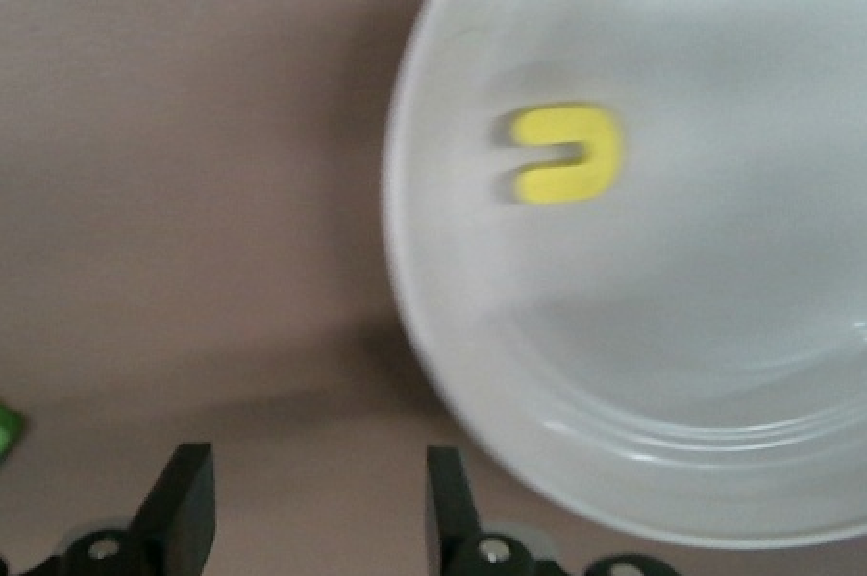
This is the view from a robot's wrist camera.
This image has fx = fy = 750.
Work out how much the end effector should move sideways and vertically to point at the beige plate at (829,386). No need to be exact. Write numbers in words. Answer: Right five inches, up zero inches.
